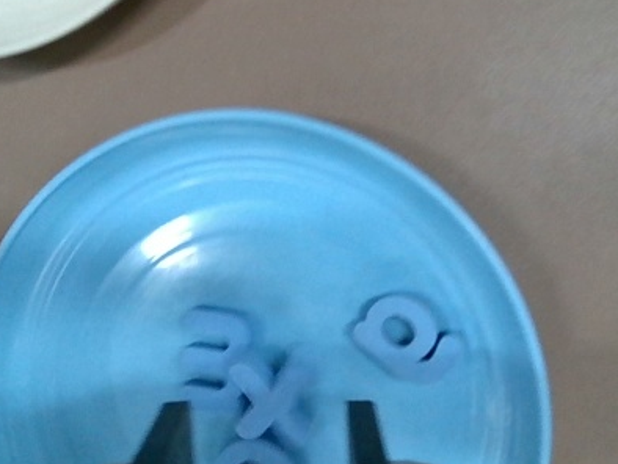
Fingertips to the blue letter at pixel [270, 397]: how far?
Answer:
0.044m
